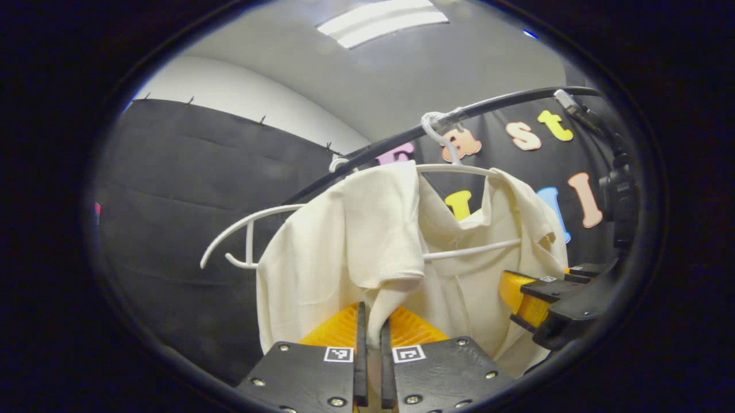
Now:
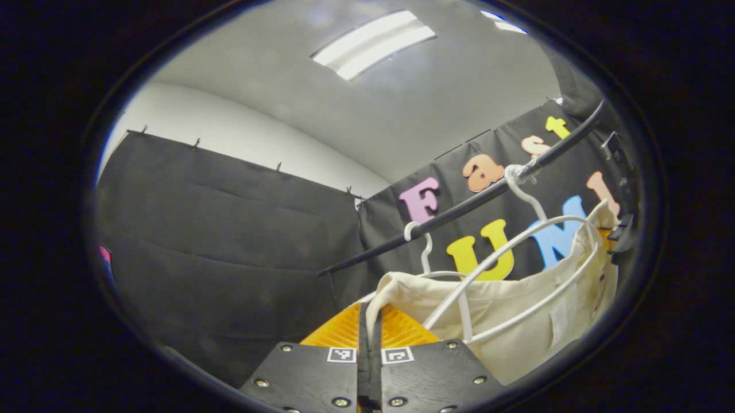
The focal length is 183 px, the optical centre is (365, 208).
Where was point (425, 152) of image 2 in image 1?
[410, 120]
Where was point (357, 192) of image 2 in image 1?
[336, 148]
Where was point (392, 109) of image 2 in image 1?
[388, 76]
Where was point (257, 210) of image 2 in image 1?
[235, 158]
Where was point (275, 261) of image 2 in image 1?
[244, 206]
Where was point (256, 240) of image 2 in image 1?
[230, 185]
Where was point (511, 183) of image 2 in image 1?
[425, 125]
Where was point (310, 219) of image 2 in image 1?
[283, 170]
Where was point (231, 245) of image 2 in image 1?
[207, 190]
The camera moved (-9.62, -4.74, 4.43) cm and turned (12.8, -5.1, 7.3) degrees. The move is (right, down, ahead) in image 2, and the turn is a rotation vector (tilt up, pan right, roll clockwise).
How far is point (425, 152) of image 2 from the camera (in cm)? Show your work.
In image 1: (410, 120)
Lens distortion: too large to triangulate
Estimated depth ~ 232.8 cm
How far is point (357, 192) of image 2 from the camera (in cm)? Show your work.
In image 1: (336, 148)
Lens distortion: too large to triangulate
Estimated depth ~ 161.1 cm
